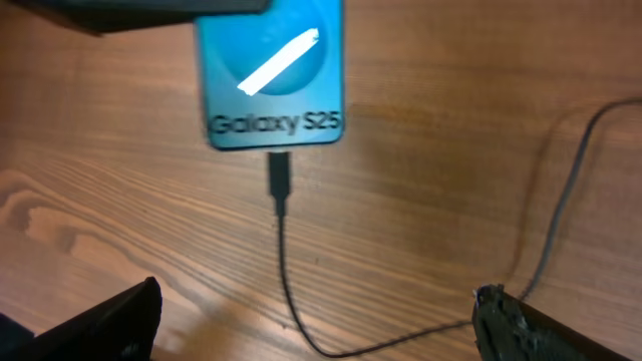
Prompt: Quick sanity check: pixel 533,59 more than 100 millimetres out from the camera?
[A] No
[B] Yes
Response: [B] Yes

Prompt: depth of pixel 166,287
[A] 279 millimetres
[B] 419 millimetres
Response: [B] 419 millimetres

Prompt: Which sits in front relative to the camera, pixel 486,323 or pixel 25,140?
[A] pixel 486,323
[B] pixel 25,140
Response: [A] pixel 486,323

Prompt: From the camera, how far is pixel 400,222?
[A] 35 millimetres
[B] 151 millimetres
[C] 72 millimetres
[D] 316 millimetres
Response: [D] 316 millimetres

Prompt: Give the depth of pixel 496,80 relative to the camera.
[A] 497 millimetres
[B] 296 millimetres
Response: [B] 296 millimetres

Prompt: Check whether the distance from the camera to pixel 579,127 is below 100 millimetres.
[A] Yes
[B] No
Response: [B] No

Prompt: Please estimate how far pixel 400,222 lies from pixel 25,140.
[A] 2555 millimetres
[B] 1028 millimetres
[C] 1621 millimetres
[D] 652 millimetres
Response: [D] 652 millimetres

